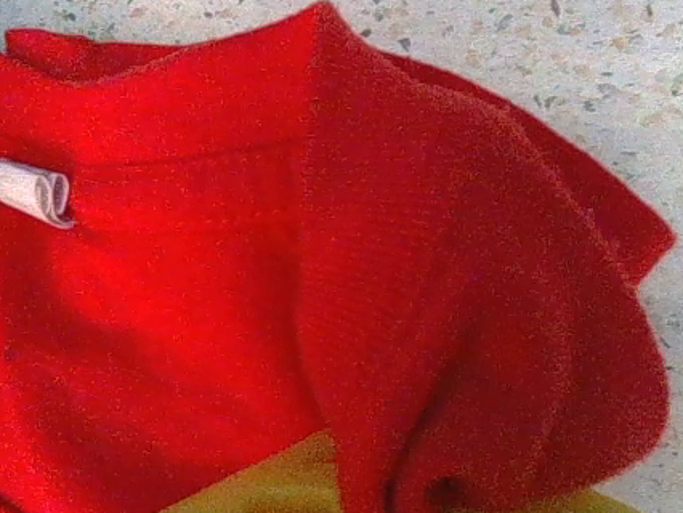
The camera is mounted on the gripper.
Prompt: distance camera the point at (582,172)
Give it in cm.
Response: 11.1 cm

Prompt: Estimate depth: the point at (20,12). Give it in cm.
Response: 15.1 cm

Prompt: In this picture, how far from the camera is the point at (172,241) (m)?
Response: 0.136 m

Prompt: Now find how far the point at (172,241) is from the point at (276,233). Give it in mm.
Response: 24 mm

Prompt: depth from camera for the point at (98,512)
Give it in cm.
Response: 14.2 cm

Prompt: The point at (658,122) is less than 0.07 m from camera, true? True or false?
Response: False

